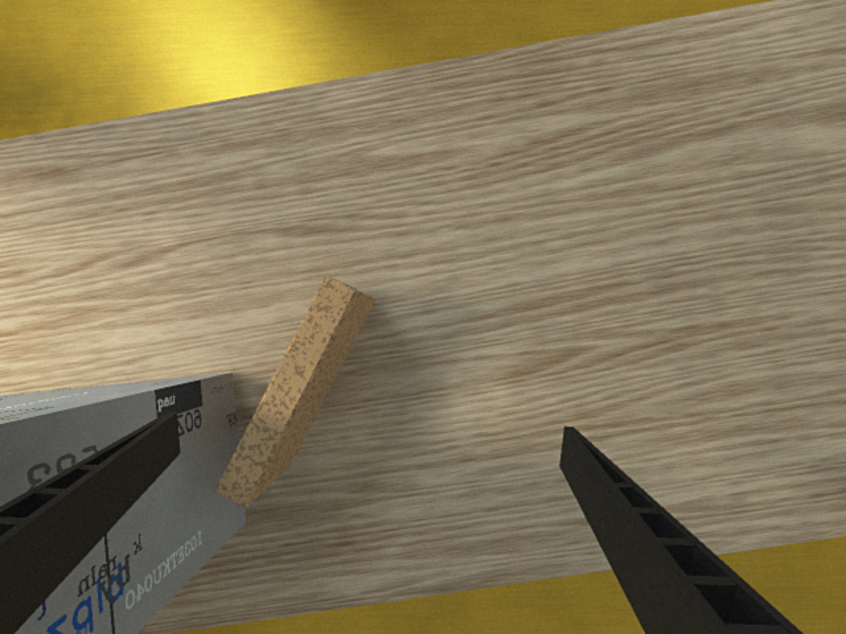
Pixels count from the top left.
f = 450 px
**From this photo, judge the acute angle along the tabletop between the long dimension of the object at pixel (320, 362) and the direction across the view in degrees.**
Approximately 63°

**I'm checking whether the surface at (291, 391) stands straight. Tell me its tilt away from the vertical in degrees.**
Approximately 90°

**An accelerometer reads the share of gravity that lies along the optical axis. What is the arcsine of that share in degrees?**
Approximately 88°

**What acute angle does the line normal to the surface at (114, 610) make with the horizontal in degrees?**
Approximately 0°

